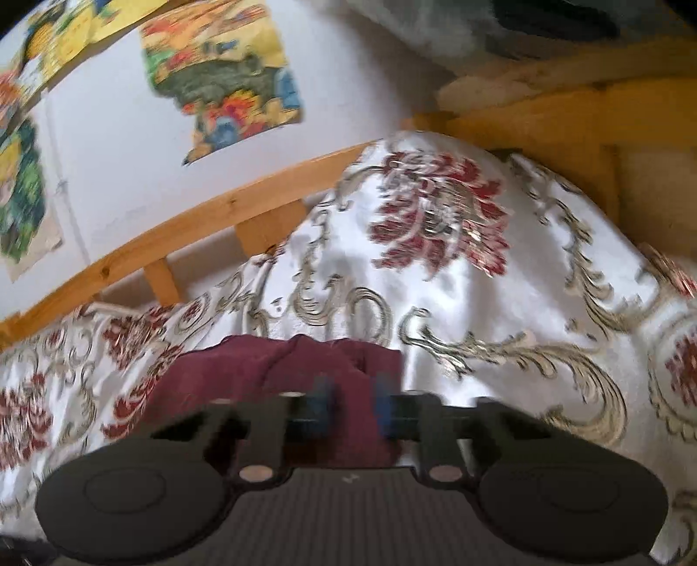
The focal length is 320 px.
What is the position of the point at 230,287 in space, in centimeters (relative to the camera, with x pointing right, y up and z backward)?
(-17.7, 2.3, -44.7)

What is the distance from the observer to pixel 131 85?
16.17 inches

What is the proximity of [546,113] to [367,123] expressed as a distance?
35.9 centimetres

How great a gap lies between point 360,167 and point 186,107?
0.38 meters

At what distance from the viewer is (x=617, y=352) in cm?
13.9

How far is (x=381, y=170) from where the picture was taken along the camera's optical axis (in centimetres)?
34.9

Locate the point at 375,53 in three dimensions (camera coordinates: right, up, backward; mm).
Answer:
(43, 466, -472)

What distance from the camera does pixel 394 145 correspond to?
0.36 m

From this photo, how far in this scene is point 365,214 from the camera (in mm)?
328

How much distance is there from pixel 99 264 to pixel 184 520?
2.042 ft

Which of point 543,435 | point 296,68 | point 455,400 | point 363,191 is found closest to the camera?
point 543,435

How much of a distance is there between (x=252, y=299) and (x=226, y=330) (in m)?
0.05

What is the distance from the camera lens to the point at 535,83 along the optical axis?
0.812 feet

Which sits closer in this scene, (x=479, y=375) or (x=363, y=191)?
(x=479, y=375)

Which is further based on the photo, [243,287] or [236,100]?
[236,100]

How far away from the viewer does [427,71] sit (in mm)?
493

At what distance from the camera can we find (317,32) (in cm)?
44.2

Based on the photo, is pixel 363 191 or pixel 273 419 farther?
pixel 363 191

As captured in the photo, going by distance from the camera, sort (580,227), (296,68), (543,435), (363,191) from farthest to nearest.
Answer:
(296,68)
(363,191)
(580,227)
(543,435)

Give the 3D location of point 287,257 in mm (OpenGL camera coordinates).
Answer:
(-82, 56, -398)

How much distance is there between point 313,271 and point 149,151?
1.459ft

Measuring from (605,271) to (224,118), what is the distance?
0.60 m

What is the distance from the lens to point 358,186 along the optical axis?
369 mm
